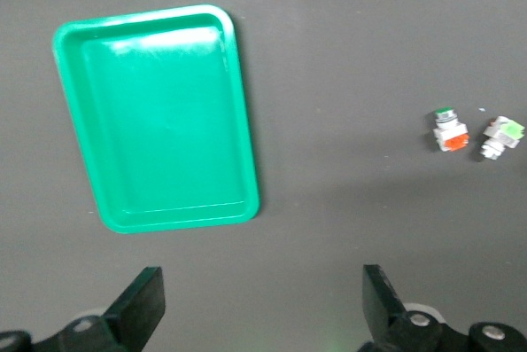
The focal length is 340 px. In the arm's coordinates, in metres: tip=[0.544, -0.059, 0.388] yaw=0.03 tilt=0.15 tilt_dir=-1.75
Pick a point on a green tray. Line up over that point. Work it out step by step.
Green tray: pixel (155, 115)
Going straight down, the gripper lands at: (287, 139)
Error right in the image ≈ -0.209 m
Error up in the image ≈ 0.041 m
Image right, in the arm's axes = (cos(yaw), sin(yaw)) = (cos(0.03), sin(0.03)) = (1.000, 0.030)
Image up, in the arm's axes = (-sin(yaw), cos(yaw)) = (-0.030, 1.000)
Move = error right × image right + error up × image up = -0.209 × (1.000, 0.030) + 0.041 × (-0.030, 1.000) = (-0.210, 0.035) m
Goal = tip + move = (0.544, -0.059) + (-0.210, 0.035) = (0.334, -0.024) m
Length of the move = √((-0.210)² + 0.035²) = 0.213 m
Lined up already (within 0.02 m)? 0.213 ≥ 0.02, so no
